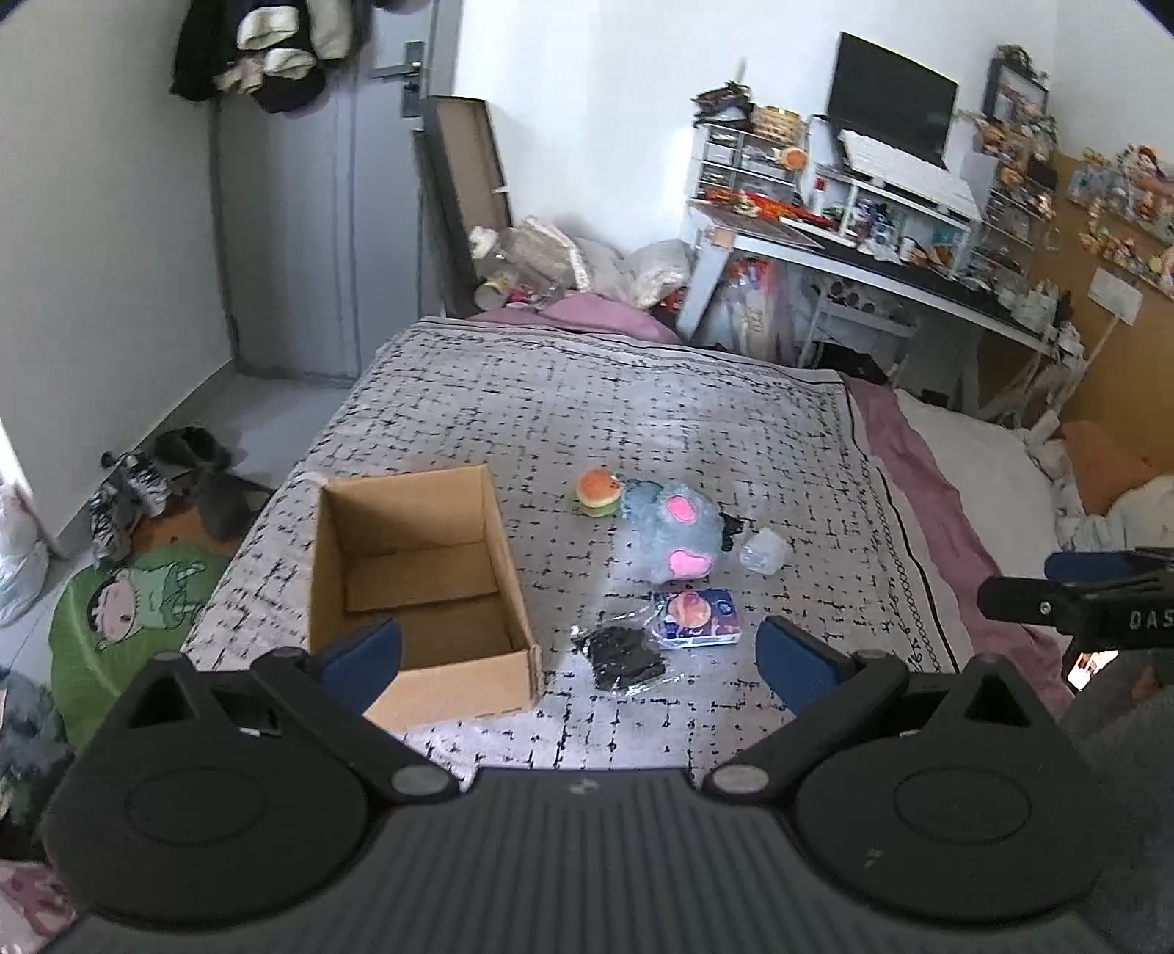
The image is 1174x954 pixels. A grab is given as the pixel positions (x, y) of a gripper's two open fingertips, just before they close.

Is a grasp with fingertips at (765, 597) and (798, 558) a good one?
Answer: No

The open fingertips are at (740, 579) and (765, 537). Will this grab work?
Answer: Yes

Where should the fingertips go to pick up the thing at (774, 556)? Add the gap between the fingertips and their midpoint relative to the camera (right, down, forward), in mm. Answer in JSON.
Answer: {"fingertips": [[731, 563], [786, 564]], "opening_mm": 65, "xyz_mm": [186, 78, 545]}

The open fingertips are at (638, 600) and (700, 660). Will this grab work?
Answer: No

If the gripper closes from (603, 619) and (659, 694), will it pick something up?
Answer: Yes

